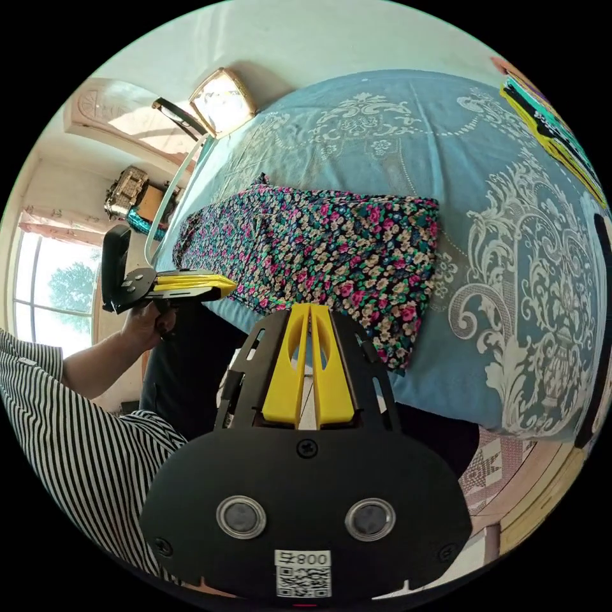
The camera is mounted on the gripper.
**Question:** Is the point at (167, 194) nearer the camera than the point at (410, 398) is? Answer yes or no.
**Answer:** no

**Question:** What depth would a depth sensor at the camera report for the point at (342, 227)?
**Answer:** 22.8 cm

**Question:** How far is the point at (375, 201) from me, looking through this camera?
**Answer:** 19.8 cm

